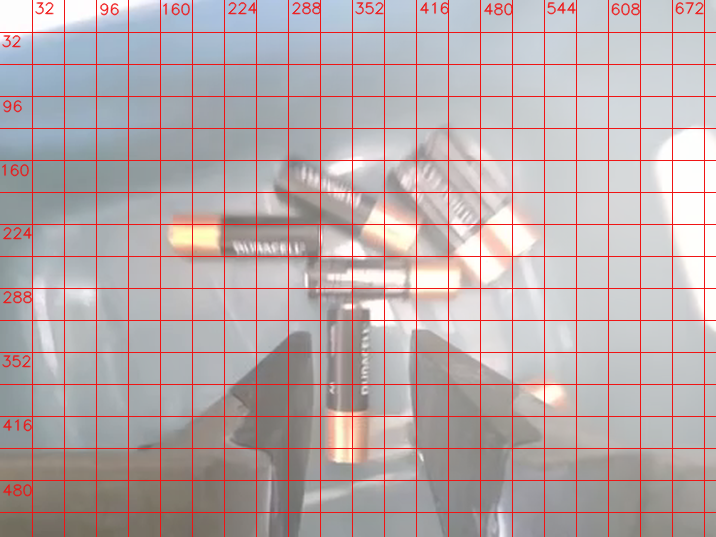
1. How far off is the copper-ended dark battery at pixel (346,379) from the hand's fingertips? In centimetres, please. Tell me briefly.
The copper-ended dark battery at pixel (346,379) is 4.1 centimeters away.
